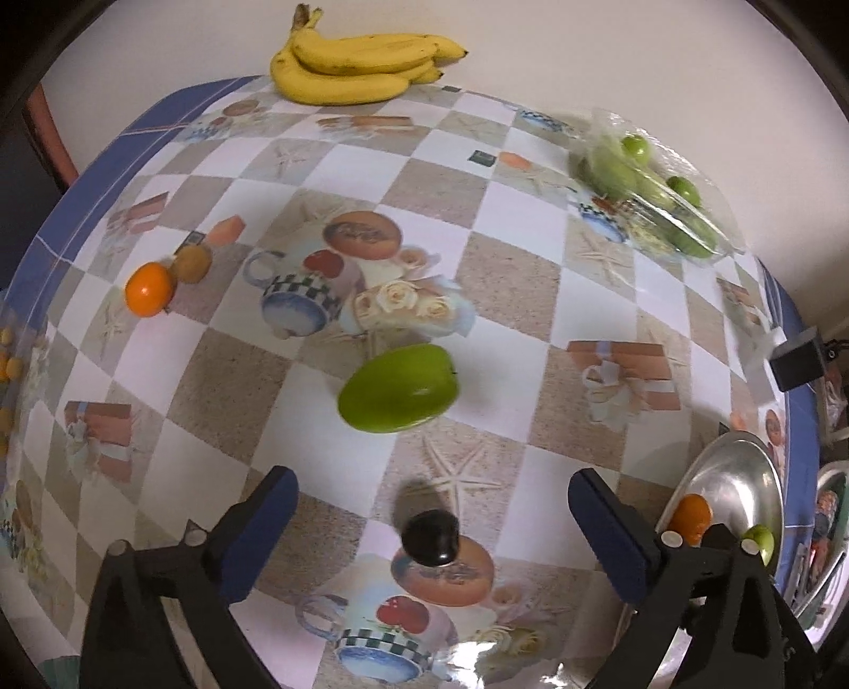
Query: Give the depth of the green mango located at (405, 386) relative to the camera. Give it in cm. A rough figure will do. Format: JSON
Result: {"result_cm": 14}
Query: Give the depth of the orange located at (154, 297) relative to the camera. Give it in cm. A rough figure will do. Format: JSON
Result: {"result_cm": 15}
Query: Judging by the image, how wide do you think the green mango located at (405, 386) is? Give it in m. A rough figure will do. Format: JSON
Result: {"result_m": 0.03}
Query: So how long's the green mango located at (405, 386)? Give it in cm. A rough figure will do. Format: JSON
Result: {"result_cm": 5}
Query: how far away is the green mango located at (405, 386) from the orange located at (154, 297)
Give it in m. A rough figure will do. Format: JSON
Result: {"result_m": 0.17}
